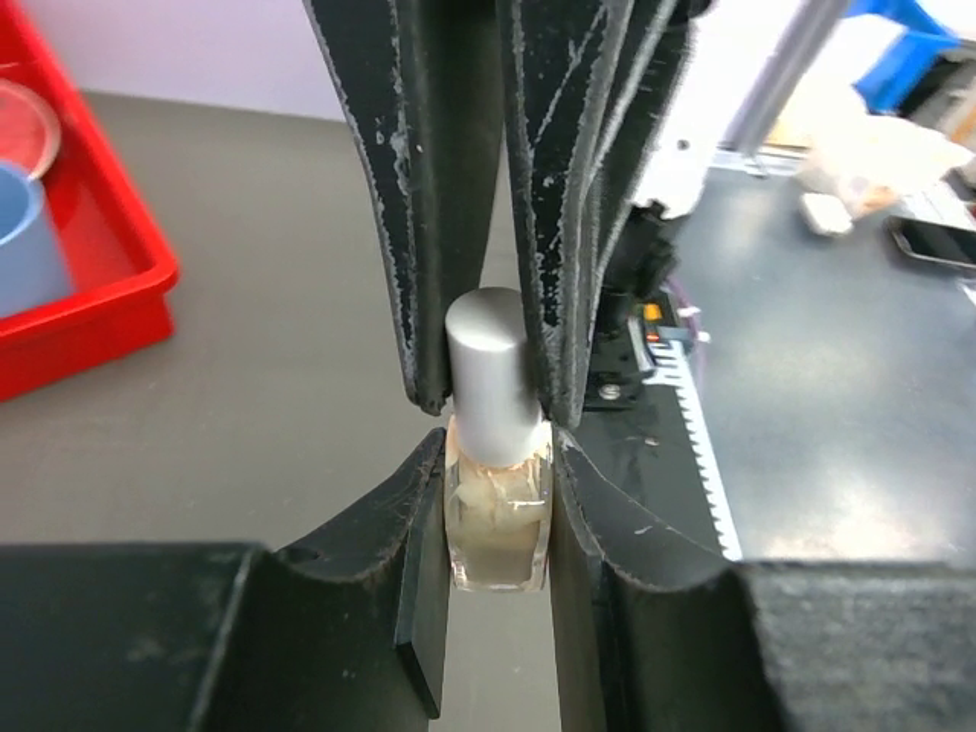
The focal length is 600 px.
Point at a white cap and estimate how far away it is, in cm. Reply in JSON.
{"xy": [496, 403], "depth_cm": 9.8}
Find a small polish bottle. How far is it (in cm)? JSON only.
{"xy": [499, 435], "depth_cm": 10.4}
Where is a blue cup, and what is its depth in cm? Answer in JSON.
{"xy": [35, 278], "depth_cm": 35.6}
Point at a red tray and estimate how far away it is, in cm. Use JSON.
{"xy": [119, 258], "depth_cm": 48.4}
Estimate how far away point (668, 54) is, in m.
0.107
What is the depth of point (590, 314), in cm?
10.4
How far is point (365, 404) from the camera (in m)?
0.455
